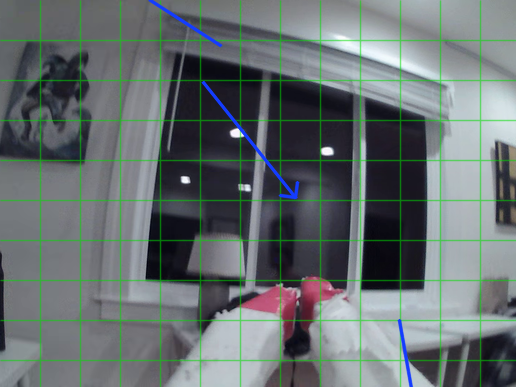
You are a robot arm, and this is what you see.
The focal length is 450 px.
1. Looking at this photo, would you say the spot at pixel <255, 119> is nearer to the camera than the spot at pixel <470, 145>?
yes
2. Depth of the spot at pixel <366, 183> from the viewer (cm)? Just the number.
227
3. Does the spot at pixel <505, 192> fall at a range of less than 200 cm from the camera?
no
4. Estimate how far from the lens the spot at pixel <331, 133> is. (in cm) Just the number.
227
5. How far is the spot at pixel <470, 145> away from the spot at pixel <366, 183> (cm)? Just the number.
85
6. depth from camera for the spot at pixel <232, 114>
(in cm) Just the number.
213
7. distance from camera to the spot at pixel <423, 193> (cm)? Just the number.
237
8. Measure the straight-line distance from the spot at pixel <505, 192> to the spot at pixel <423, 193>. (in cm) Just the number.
75
